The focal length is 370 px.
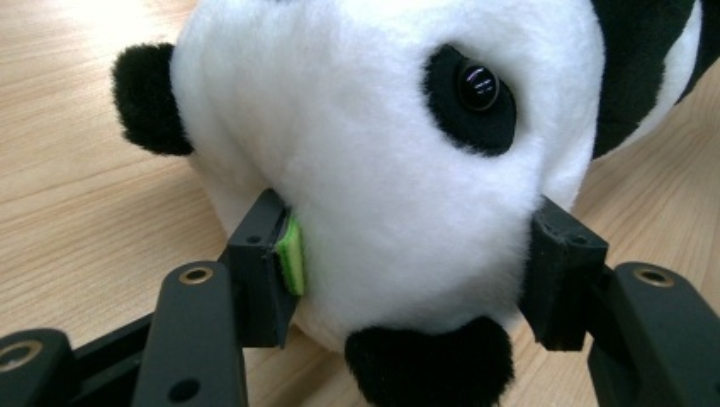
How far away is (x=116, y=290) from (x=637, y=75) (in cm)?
17.2

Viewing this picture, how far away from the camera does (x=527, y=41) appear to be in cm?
7.8

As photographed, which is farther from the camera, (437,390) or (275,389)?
(275,389)

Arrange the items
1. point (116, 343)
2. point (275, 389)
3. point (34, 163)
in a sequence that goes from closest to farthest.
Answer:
point (116, 343), point (275, 389), point (34, 163)

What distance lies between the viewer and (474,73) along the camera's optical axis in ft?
0.255

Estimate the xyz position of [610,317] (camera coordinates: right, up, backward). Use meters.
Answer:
(0.043, -0.020, -0.063)

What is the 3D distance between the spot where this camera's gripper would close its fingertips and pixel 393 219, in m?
0.032

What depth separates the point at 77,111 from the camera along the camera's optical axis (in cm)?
15.4

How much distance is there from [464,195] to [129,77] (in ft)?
0.285

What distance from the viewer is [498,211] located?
0.264 ft

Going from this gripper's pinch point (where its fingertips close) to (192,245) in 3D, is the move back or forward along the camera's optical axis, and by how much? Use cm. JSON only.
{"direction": "forward", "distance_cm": 2.3}

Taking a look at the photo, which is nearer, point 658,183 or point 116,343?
point 116,343

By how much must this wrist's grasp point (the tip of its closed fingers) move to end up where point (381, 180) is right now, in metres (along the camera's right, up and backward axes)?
(-0.005, 0.007, 0.034)

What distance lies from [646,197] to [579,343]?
0.620ft

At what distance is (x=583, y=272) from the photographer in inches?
2.71

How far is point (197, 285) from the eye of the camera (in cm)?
6.5

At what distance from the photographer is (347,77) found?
7.4cm

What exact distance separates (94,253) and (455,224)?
0.397 ft

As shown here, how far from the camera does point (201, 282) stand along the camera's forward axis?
0.066 metres

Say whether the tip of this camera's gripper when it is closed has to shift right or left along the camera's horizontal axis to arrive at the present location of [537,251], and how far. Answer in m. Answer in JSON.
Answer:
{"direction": "right", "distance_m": 0.027}

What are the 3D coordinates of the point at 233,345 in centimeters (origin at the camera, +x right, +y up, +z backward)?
(-1.8, -2.0, -5.3)

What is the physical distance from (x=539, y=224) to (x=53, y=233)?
151 millimetres

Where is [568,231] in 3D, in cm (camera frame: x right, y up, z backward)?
(4.1, -0.5, -7.2)

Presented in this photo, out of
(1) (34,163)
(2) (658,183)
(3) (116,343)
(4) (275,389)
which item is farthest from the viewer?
(2) (658,183)

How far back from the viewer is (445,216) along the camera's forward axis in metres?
0.080

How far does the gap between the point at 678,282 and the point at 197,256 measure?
0.133 m

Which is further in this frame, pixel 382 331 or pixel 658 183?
pixel 658 183
